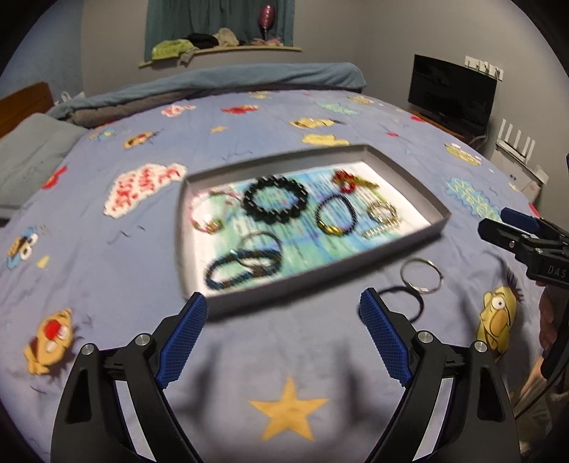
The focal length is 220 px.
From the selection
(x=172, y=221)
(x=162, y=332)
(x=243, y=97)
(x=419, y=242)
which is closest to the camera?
(x=162, y=332)

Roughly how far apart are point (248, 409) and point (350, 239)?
18.7 cm

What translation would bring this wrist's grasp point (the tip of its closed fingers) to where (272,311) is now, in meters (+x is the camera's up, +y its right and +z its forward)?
(-0.027, -0.009, 0.039)

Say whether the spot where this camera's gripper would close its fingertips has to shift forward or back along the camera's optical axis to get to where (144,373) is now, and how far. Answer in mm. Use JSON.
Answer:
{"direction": "back", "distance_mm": 80}

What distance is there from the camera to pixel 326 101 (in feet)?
2.425

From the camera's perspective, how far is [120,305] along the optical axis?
6.36 inches

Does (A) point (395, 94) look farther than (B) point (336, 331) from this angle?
Yes

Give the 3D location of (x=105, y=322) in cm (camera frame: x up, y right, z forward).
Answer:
(-8.4, -17.2, 14.5)

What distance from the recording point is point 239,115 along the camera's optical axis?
0.581m

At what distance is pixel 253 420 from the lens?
10.7cm

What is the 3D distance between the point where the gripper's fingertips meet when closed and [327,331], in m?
0.058

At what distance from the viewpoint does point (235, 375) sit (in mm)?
131

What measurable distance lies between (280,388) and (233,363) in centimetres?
3.8

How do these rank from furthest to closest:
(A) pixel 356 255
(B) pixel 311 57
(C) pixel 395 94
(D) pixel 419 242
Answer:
(B) pixel 311 57
(C) pixel 395 94
(D) pixel 419 242
(A) pixel 356 255

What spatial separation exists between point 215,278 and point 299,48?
2.460 metres

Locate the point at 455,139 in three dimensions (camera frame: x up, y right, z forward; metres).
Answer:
(0.363, 0.645, 0.582)

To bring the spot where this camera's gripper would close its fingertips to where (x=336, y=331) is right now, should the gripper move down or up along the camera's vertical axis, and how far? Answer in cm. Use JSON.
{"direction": "down", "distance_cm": 4.0}

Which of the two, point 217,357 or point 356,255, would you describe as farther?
point 356,255

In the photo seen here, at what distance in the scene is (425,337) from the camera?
6.6cm

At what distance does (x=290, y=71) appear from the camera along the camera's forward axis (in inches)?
36.17

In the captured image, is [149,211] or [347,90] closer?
[149,211]

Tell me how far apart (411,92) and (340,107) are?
1169 millimetres

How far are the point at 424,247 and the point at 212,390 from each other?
9.80 inches

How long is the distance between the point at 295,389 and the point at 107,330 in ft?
0.573

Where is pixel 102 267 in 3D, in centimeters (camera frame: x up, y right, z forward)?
(-3.8, -21.3, 18.9)

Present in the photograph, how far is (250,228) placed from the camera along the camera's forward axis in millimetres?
239

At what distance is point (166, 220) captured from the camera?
0.248 m
